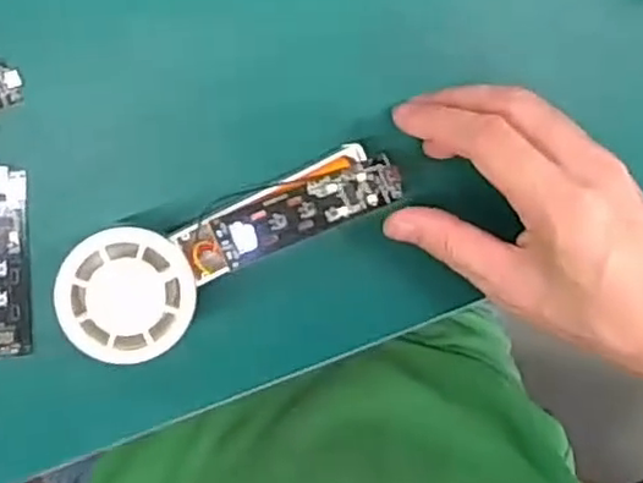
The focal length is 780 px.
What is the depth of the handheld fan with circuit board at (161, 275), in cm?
34.1
